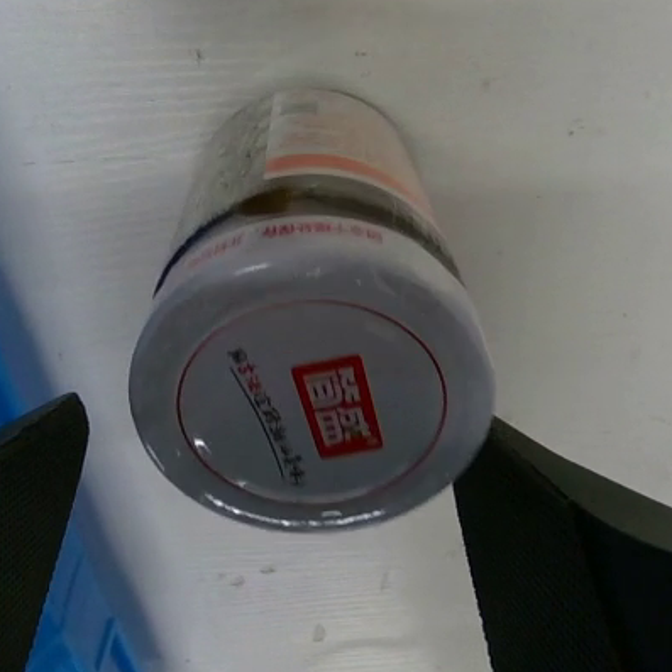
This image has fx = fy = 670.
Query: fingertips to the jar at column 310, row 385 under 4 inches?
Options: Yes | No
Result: Yes
